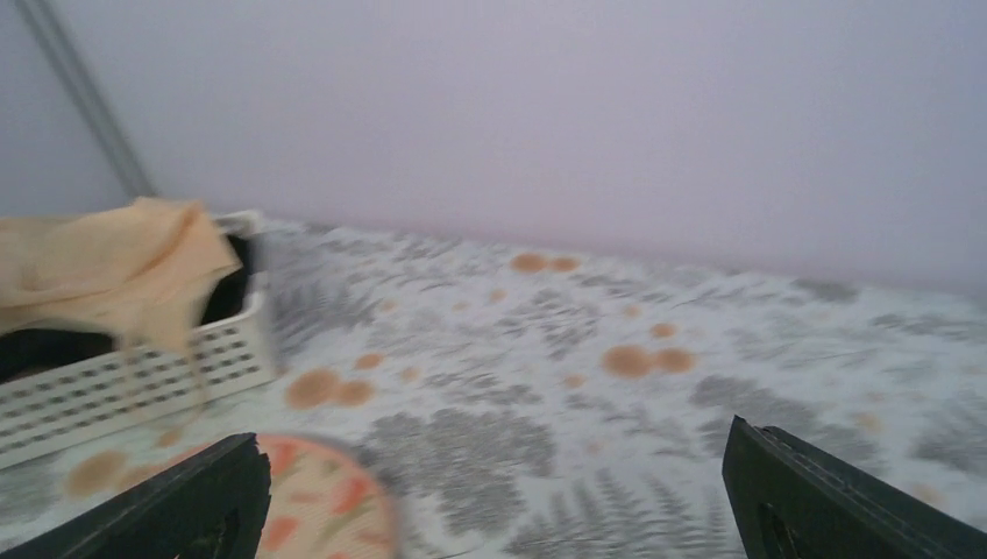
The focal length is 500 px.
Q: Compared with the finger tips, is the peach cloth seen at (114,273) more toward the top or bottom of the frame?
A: The peach cloth seen at (114,273) is nearer the top of the frame than the finger tips.
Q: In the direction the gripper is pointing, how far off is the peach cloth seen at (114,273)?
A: Looks like 0.286 m.
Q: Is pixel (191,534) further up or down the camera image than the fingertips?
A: Pixel (191,534) is further down in the camera image.
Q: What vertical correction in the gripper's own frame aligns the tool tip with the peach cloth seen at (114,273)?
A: Move the gripper 0.092 m down.
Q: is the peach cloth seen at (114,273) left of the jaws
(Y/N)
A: Y
